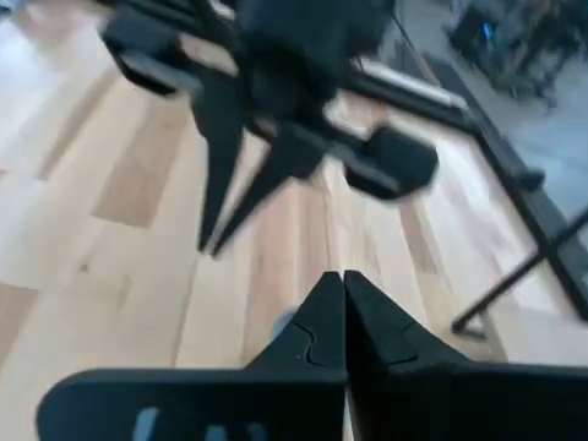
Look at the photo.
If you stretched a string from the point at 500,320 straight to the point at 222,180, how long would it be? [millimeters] Roughly 261 millimeters.
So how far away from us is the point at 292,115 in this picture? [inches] It's about 8 inches away.
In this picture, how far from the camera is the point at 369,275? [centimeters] It's roughly 38 centimeters from the lens.
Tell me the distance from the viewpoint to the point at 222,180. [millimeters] Close to 215 millimeters.
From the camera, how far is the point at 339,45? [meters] The depth is 0.18 meters.
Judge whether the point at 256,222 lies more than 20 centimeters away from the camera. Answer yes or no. Yes.
